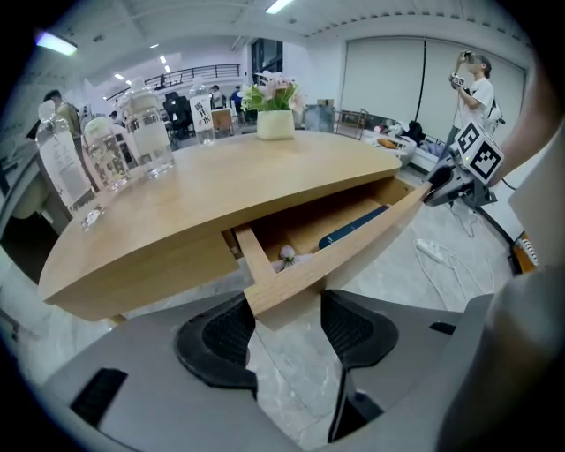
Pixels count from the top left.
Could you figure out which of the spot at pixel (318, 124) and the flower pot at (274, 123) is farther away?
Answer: the spot at pixel (318, 124)
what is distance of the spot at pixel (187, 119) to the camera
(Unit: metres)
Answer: around 2.391 metres
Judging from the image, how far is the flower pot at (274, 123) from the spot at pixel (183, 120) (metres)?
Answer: around 3.823 metres
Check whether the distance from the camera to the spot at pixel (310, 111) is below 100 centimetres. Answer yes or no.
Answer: no
